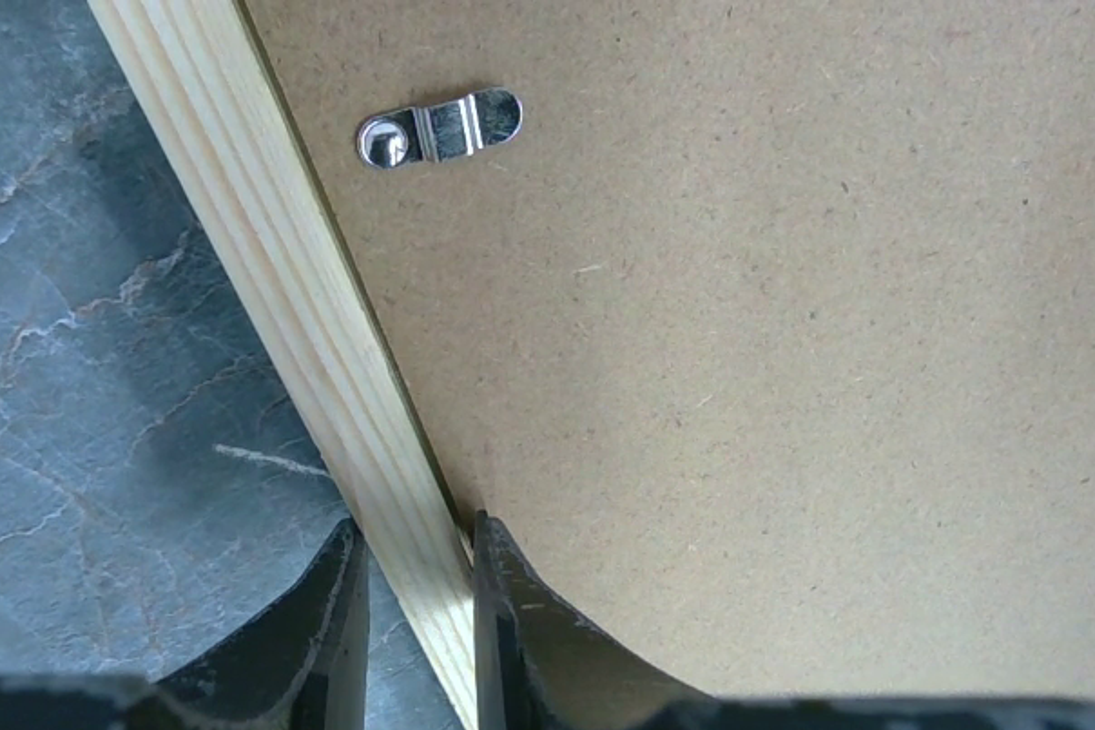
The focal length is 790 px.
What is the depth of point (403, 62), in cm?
11.3
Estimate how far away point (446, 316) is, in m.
0.134
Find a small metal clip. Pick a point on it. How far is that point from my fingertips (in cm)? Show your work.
Where the fingertips would meet: at (422, 535), depth ≈ 14.9 cm
Small metal clip: at (445, 131), depth ≈ 11.6 cm
Forward = object depth − fingertip depth = 11.6 − 14.9 = -3.3 cm
Right of the fingertips ≈ 0.4 cm
Down from the fingertips ≈ -6.4 cm
Straight-line distance = √(forward² + right² + down²) = √((-3.3)² + 0.4² + (-6.4)²) = 7.2 cm
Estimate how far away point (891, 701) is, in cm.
3.4
